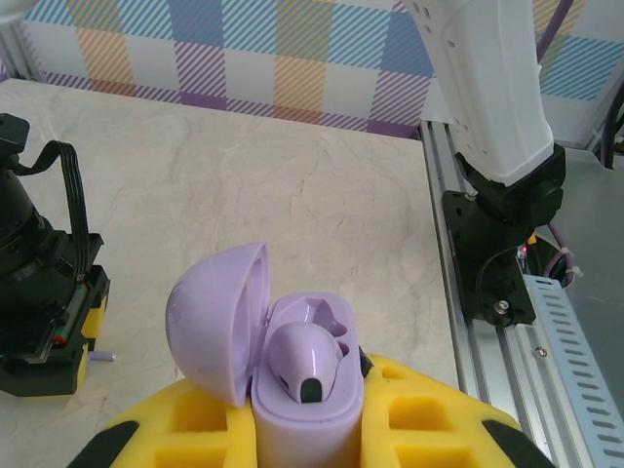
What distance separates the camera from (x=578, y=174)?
0.588m

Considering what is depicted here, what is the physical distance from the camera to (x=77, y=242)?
9.87 inches

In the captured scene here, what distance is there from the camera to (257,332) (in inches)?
3.18

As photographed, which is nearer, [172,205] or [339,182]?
[172,205]

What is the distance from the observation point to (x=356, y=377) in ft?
0.223

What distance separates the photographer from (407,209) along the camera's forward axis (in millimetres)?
490

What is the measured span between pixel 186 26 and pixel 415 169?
1.448 ft

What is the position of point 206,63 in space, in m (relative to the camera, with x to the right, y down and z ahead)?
(-0.175, -0.300, 0.665)

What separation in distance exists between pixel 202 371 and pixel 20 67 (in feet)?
2.849

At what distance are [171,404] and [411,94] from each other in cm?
67.5

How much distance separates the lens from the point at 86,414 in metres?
0.280

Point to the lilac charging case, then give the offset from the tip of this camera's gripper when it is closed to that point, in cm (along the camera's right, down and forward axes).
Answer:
(307, 400), offset (-0.1, -0.8, -3.1)

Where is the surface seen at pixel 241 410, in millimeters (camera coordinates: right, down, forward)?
(-11, 31, 66)

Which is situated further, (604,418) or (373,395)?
(604,418)

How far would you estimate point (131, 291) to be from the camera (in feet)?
1.189

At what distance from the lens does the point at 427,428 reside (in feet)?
0.210

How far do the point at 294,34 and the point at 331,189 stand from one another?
28.9 cm

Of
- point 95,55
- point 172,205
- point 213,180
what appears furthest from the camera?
point 95,55
